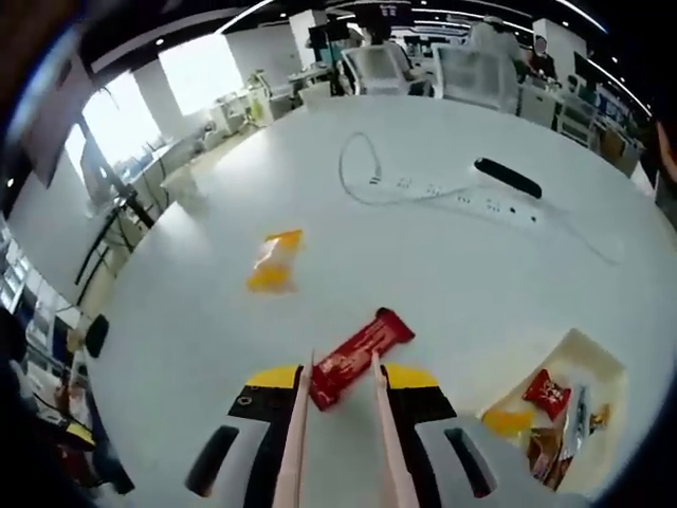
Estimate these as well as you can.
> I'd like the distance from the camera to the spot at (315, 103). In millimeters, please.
approximately 651 millimeters
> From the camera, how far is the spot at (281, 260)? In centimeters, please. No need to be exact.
approximately 23 centimeters
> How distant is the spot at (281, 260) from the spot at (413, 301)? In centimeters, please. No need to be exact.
approximately 13 centimeters
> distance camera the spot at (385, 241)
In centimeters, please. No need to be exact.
approximately 24 centimeters
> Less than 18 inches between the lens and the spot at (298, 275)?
yes
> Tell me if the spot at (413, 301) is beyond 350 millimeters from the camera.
no
